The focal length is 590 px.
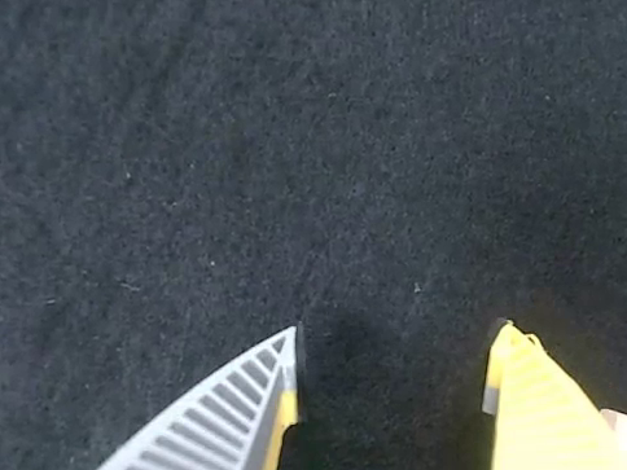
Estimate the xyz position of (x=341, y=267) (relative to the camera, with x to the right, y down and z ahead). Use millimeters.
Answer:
(7, 8, 147)

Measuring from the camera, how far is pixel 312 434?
141 millimetres

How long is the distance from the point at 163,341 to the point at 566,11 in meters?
0.138

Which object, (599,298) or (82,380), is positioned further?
(599,298)

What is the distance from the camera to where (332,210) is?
148 millimetres

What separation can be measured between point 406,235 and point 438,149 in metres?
0.024

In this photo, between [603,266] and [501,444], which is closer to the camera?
[501,444]

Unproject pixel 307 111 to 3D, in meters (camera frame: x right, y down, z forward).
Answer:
(-0.001, -0.031, 0.150)

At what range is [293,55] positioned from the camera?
0.151 metres

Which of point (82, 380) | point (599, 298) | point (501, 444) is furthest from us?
point (599, 298)

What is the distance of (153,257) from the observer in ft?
0.461

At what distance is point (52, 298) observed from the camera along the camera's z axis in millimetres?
136

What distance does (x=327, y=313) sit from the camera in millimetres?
145

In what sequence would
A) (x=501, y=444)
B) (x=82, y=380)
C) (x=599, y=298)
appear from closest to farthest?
1. (x=501, y=444)
2. (x=82, y=380)
3. (x=599, y=298)

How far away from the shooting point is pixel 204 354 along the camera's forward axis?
0.140 metres

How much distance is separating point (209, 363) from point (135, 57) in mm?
75

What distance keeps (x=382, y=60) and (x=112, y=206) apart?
77 mm

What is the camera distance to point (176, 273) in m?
0.141

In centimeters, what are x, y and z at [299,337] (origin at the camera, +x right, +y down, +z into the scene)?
(-0.3, 2.4, 13.8)

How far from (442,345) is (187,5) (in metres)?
0.105

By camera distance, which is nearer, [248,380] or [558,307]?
[248,380]

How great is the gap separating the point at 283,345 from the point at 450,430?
2.15 inches

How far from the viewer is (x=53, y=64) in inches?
5.60
